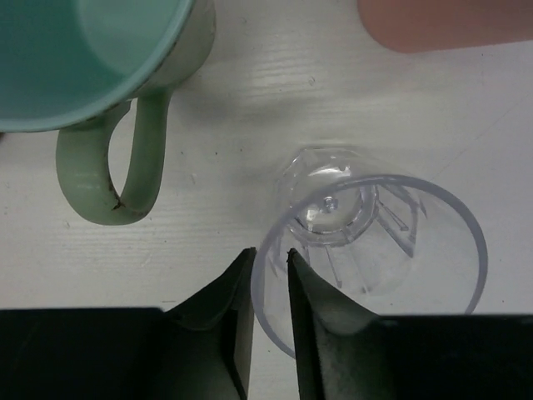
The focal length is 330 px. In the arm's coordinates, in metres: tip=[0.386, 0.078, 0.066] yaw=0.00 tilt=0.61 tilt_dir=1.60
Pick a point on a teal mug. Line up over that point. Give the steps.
Teal mug: at (78, 57)
Spot straight below the gripper: (273, 210)
Gap right in the image ≈ -0.091 m
Gap up in the image ≈ 0.084 m
Image right, in the arm's axes = (cos(yaw), sin(yaw)) = (cos(0.00), sin(0.00)) = (1.000, 0.000)
Image up, in the arm's axes = (-sin(yaw), cos(yaw)) = (0.000, 1.000)
Move = gap right · image right + gap up · image up = -0.091 · (1.000, 0.000) + 0.084 · (0.000, 1.000) = (-0.091, 0.084) m
New position = tip + move = (0.386, 0.078) + (-0.091, 0.084) = (0.295, 0.162) m
Distance to move = √((-0.091)² + 0.084²) = 0.124 m
Already lined up (within 0.02 m)? 0.124 ≥ 0.02, so no
